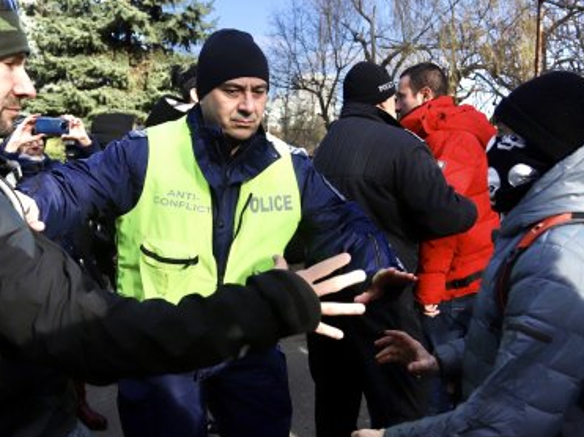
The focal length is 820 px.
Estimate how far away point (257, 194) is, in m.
1.887
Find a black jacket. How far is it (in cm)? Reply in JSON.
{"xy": [14, 294], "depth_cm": 109.8}
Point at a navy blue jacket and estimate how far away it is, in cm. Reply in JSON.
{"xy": [225, 184], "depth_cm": 186.8}
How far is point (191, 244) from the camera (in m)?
1.836
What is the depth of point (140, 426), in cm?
186.4
